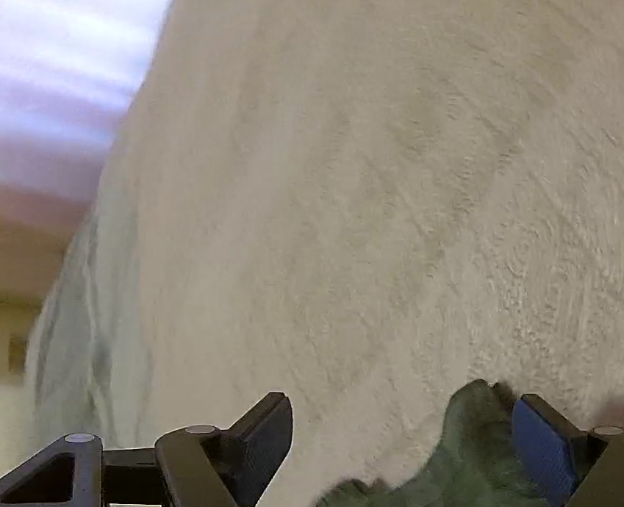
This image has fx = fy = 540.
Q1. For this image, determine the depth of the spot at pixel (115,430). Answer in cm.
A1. 80.1

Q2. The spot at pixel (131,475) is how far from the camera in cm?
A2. 8.7

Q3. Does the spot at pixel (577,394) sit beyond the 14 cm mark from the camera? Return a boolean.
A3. true

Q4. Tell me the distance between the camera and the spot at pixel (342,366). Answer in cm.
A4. 31.2

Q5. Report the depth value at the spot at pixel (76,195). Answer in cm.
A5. 174.5

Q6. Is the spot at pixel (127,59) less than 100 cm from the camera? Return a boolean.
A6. false

